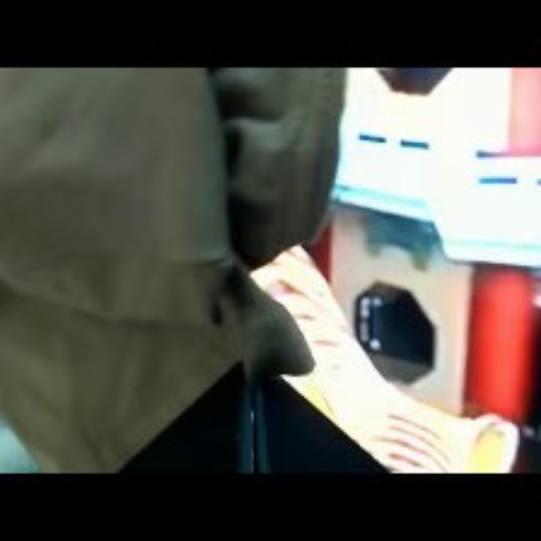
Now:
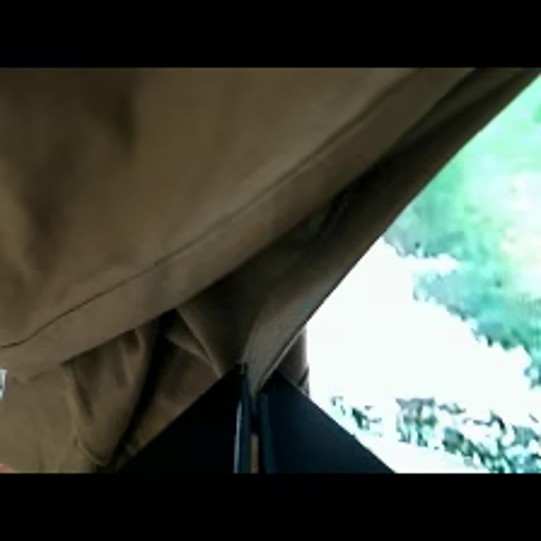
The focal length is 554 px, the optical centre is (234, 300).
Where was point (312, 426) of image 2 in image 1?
on the gripper
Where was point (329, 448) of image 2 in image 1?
on the gripper
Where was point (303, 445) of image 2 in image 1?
on the gripper
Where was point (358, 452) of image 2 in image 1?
on the gripper
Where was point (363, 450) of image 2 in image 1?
on the gripper
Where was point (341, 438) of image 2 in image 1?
on the gripper
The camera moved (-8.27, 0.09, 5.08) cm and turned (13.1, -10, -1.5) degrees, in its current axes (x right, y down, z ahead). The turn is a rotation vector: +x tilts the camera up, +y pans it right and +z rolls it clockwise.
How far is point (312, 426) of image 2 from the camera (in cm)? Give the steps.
Same point in image 1: it moves with the camera, so can't triangulate
Depth by eye ≈ 12.1 cm
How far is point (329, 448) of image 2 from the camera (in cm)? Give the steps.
Same point in image 1: it moves with the camera, so can't triangulate
Depth by eye ≈ 11.0 cm
